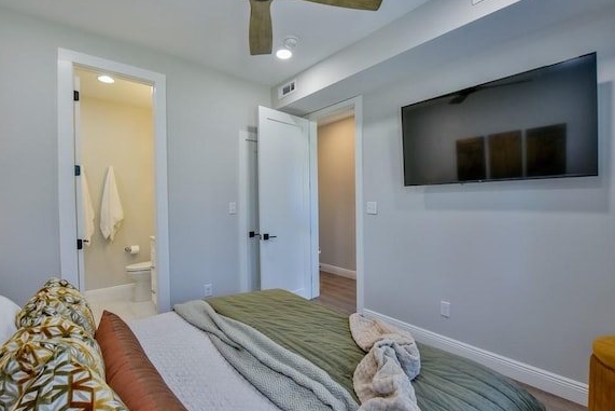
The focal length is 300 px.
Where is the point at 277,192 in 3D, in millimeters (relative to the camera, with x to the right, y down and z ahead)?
(-333, -141, 3260)

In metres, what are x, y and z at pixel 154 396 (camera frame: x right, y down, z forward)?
(-0.44, 0.55, 0.86)

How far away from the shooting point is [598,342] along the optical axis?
1.58 meters

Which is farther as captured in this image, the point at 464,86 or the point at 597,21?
the point at 464,86

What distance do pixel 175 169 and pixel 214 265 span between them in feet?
3.30

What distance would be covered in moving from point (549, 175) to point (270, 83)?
106 inches

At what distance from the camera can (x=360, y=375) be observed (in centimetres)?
109

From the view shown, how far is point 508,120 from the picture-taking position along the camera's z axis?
1975 millimetres

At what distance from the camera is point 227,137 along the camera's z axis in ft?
10.2

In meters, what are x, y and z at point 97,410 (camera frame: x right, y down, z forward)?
(-0.45, 0.44, 0.63)

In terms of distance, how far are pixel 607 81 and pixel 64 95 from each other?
3.52 meters

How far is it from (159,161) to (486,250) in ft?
8.99

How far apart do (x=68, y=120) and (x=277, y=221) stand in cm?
197

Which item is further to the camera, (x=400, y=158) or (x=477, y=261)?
(x=400, y=158)

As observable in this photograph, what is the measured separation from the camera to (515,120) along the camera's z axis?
1946 millimetres

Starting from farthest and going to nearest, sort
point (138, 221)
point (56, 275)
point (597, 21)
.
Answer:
point (138, 221) → point (56, 275) → point (597, 21)

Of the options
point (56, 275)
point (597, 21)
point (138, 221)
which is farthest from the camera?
point (138, 221)

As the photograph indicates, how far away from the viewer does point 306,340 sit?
1385 millimetres

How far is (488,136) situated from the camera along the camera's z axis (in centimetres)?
208

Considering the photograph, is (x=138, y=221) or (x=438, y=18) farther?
(x=138, y=221)

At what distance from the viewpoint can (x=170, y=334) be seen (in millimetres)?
1487

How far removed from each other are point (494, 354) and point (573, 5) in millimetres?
2238

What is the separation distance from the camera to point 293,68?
297 cm
